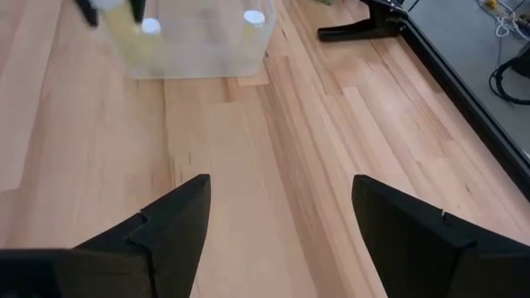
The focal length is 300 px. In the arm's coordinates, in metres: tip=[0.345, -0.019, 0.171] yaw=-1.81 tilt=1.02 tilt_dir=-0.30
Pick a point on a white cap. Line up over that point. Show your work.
White cap: pixel (253, 16)
Going straight down, the gripper lands at: (247, 288)
Error right in the picture ≈ -0.006 m
Error up in the picture ≈ 0.287 m
Picture right, in the arm's axes = (cos(yaw), sin(yaw)) = (cos(-1.81), sin(-1.81)) = (-0.237, -0.972)
Picture up, in the arm's axes = (-sin(yaw), cos(yaw)) = (0.972, -0.237)
Move = error right × picture right + error up × picture up = -0.006 × (-0.237, -0.972) + 0.287 × (0.972, -0.237) = (0.280, -0.062) m
New position = tip + move = (0.345, -0.019) + (0.280, -0.062) = (0.625, -0.081) m
Length of the move = √(0.280² + (-0.062)²) = 0.287 m
Already lined up (within 0.02 m)? 0.287 ≥ 0.02, so no
